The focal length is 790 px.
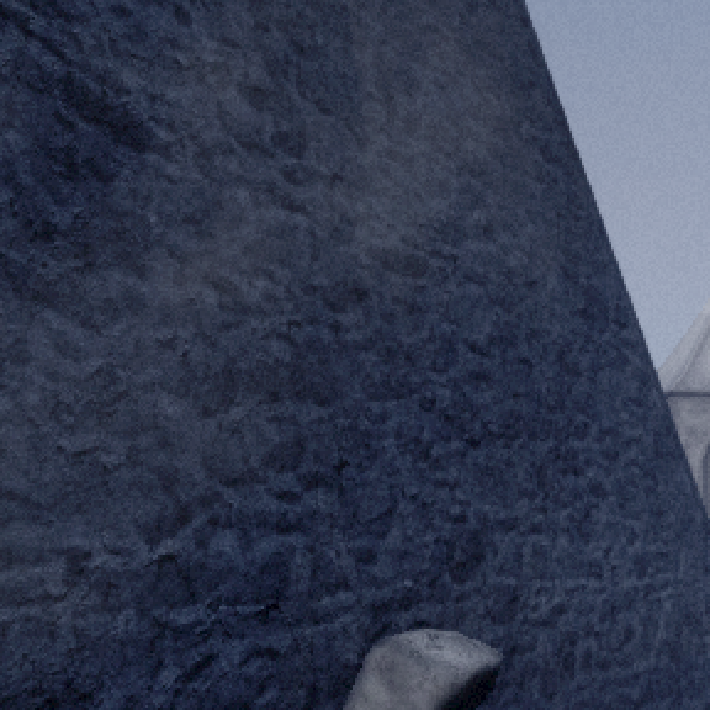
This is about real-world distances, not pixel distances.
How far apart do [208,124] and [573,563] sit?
3770 millimetres

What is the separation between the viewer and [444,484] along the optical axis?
4.36 m

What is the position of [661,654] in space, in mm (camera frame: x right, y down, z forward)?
(2384, 2232, 6368)

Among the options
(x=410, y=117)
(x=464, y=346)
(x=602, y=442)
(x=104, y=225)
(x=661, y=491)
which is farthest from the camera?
(x=661, y=491)

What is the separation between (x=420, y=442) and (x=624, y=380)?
103 inches

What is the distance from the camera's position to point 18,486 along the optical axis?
259 cm

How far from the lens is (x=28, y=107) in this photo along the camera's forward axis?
8.29 feet

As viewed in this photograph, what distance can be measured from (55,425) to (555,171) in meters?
3.97

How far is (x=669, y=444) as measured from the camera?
6720 millimetres

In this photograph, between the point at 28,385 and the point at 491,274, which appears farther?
the point at 491,274

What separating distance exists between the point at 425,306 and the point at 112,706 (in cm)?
227

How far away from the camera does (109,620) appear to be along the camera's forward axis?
2.89 meters

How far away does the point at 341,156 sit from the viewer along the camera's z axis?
3802 mm

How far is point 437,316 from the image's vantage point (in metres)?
4.35

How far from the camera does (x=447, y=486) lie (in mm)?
4373

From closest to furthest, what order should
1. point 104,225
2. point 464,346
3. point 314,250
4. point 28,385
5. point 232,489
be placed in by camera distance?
point 28,385, point 104,225, point 232,489, point 314,250, point 464,346

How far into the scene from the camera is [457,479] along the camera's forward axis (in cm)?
444

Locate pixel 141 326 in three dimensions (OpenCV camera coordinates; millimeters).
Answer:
(-753, -126, 2930)

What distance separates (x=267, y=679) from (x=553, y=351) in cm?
280

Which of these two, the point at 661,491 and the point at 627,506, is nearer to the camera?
the point at 627,506

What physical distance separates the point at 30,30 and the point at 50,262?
0.76 meters

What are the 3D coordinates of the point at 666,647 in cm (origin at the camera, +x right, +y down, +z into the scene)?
(246, 221, 645)

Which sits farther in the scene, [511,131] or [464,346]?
[511,131]
